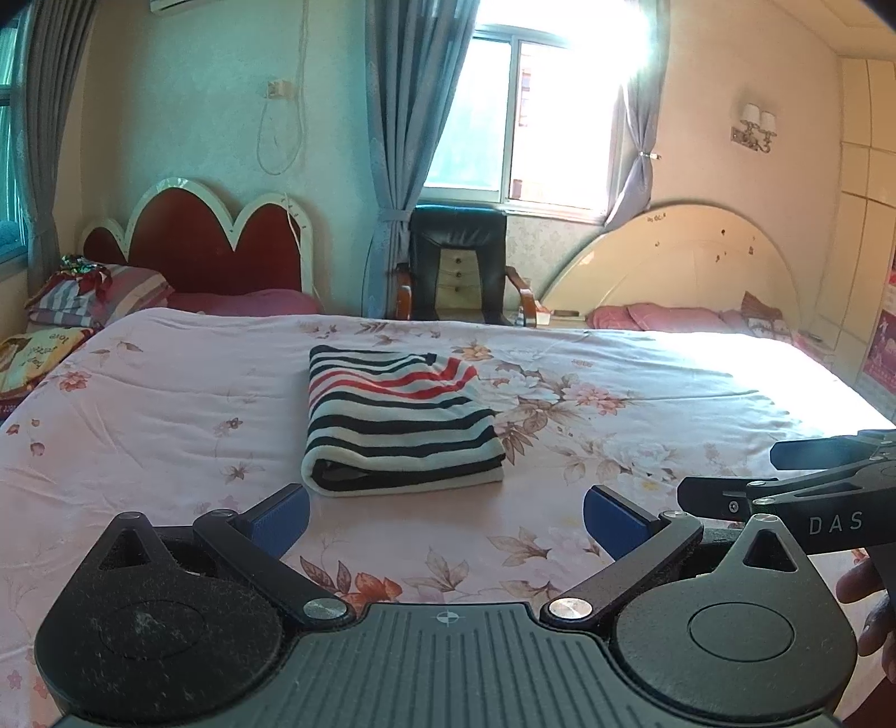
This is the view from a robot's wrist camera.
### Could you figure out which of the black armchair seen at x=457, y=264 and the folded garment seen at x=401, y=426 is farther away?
It's the black armchair.

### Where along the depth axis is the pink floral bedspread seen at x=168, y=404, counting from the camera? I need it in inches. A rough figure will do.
Around 20 in.

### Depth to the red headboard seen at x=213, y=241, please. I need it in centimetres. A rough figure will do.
I'd say 173 cm.

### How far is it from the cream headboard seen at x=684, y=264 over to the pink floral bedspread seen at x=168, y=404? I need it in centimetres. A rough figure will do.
Just about 238 cm.

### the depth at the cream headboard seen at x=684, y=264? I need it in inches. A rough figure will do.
Roughly 78 in from the viewpoint.

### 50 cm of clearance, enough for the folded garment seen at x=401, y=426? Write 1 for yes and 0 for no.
1

